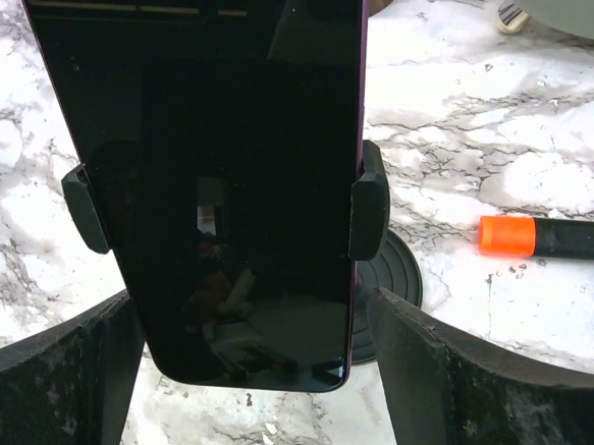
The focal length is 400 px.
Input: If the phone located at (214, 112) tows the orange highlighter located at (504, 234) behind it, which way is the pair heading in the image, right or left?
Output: left
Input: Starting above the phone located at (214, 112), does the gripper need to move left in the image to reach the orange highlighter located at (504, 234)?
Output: no
